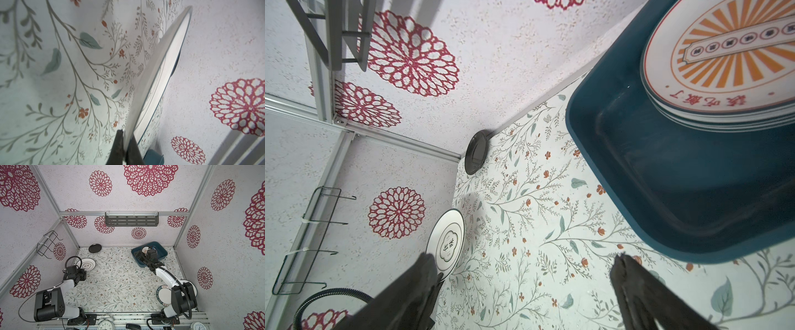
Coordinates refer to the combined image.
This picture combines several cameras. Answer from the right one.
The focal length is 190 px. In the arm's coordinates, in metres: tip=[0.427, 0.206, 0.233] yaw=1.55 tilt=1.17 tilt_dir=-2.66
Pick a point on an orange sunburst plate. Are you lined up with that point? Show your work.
Orange sunburst plate: pixel (724, 57)
Where the gripper would land, going straight down: (660, 261)
Offset right in the picture: about 0.122 m
Offset up in the picture: about 0.178 m
Picture right, in the arm's axes = (cos(yaw), sin(yaw)) = (cos(1.55), sin(1.55)) = (0.021, 1.000)
Picture up, in the arm's axes = (-sin(yaw), cos(yaw)) = (-1.000, 0.021)
Move = offset right * picture right + offset up * picture up = 0.122 * (0.021, 1.000) + 0.178 * (-1.000, 0.021) = (-0.175, 0.126) m
New position = tip + move = (0.427, 0.206) + (-0.175, 0.126) = (0.252, 0.332) m
Length of the move = sqrt((-0.175)^2 + 0.126^2) = 0.216 m
Lined up (within 0.02 m)? 0.216 >= 0.02, so no
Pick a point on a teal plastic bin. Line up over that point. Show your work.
Teal plastic bin: pixel (637, 159)
Where the gripper would land, going straight down: (660, 261)
Offset right in the picture: about 0.009 m (measured in the arm's xy plane; from this camera angle, the point appears left of the landing spot)
Offset up in the picture: about 0.121 m
Picture right, in the arm's axes = (cos(yaw), sin(yaw)) = (cos(1.55), sin(1.55)) = (0.021, 1.000)
Picture up, in the arm's axes = (-sin(yaw), cos(yaw)) = (-1.000, 0.021)
Move = offset right * picture right + offset up * picture up = 0.009 * (0.021, 1.000) + 0.121 * (-1.000, 0.021) = (-0.121, 0.012) m
New position = tip + move = (0.427, 0.206) + (-0.121, 0.012) = (0.306, 0.218) m
Length of the move = sqrt((-0.121)^2 + 0.012^2) = 0.122 m
Already lined up (within 0.02 m)? 0.122 >= 0.02, so no
